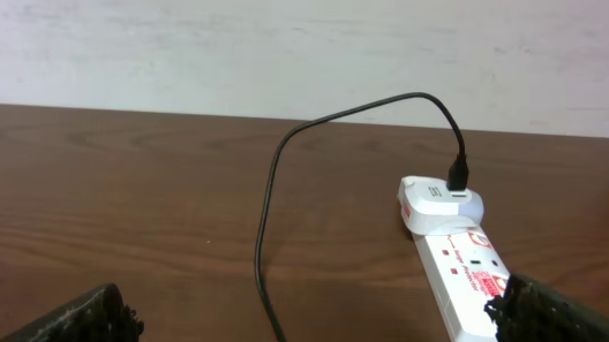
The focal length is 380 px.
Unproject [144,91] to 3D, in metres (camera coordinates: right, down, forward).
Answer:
(-0.258, -0.129, 0.605)

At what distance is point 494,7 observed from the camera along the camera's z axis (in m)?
0.54

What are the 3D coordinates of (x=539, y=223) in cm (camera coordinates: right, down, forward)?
(25.2, 5.7, 39.8)

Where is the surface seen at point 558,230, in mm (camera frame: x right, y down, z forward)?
(267, 63, 388)

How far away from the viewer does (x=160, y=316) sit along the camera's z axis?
0.900 feet

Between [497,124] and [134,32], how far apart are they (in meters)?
0.60

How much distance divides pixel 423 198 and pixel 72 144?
1.495 ft

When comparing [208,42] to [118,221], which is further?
[208,42]

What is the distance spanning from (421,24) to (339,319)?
45.0cm

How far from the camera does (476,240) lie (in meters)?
0.33

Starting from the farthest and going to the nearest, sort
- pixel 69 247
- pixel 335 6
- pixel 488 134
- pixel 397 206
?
1. pixel 488 134
2. pixel 335 6
3. pixel 397 206
4. pixel 69 247

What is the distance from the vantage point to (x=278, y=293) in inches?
11.77

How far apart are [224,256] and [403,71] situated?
0.41 meters

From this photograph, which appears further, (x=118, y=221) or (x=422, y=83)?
(x=422, y=83)

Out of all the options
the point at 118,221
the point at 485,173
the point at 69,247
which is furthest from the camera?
the point at 485,173

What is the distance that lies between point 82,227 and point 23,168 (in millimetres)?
159

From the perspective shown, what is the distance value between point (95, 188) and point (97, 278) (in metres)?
0.14

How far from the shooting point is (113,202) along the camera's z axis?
39.3 cm

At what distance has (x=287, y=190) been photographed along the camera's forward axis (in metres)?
0.43

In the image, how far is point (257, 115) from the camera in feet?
2.05

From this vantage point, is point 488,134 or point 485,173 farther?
point 488,134

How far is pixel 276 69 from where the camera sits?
0.59 m

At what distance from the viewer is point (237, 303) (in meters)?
0.29
